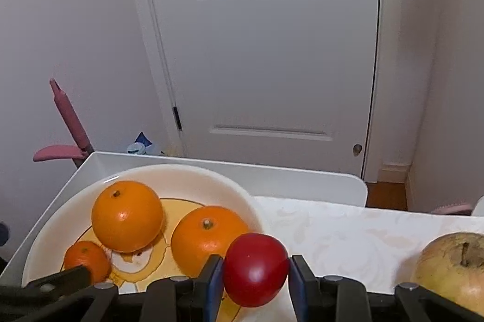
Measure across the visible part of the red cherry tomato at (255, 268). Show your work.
Physical size ~ 3.1 cm
Edge pixels: (250, 307), (261, 233)
Size in the image = sqrt((261 - 250)**2 + (307 - 233)**2) = 75 px
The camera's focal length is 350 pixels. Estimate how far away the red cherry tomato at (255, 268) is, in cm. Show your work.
Depth = focal length * physical size / size in the image = 350 * 3.1 / 75 = 14.5 cm
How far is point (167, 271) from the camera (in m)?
0.263
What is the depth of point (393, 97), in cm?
112.5
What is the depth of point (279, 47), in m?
1.109
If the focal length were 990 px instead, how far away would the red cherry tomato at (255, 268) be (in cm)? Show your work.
Depth = focal length * physical size / size in the image = 990 * 3.1 / 75 = 40.9 cm
